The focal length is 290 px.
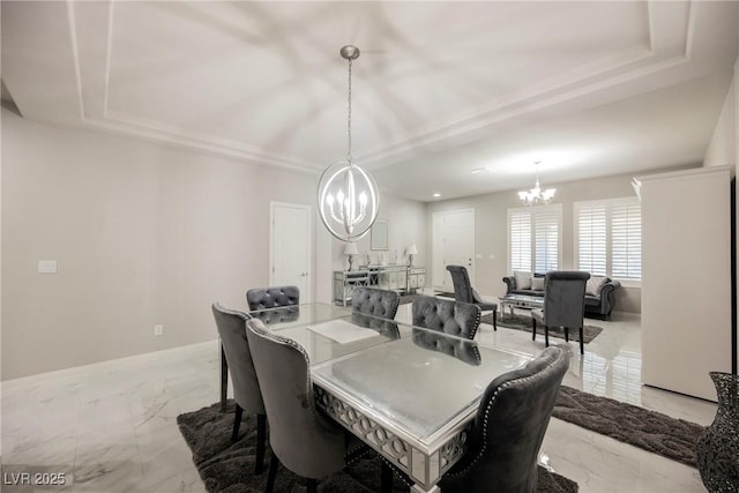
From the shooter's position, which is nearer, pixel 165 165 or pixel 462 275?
pixel 165 165

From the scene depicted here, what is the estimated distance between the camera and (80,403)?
2.51m

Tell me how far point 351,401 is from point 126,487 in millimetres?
1540

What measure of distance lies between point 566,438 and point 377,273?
4.92 metres

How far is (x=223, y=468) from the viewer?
1744 millimetres

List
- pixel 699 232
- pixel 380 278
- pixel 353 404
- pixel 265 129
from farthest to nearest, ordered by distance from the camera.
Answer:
pixel 380 278
pixel 265 129
pixel 699 232
pixel 353 404

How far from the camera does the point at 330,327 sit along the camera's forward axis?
2385 mm

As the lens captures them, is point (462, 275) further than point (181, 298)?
Yes

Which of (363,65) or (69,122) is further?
(69,122)

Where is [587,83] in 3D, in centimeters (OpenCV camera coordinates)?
(181, -135, 242)

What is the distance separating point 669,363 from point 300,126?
14.4 feet

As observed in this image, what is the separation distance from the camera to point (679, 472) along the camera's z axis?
1742mm

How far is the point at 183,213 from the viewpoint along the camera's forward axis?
3.76 meters

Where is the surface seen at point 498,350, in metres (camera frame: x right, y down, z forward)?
(0.83, 0.67, 1.89)

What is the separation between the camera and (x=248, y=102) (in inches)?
111

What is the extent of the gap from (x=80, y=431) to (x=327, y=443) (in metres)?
2.16

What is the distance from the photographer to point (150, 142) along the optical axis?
351cm

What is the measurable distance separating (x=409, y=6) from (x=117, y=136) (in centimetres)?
348

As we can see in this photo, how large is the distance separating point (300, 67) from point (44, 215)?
3.01 meters

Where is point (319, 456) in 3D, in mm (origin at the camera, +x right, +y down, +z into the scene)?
(-215, 901, 1251)

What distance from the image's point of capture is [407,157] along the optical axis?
4.19m

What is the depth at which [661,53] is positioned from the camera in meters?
2.04

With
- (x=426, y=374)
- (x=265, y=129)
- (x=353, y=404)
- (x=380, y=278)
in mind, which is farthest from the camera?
(x=380, y=278)
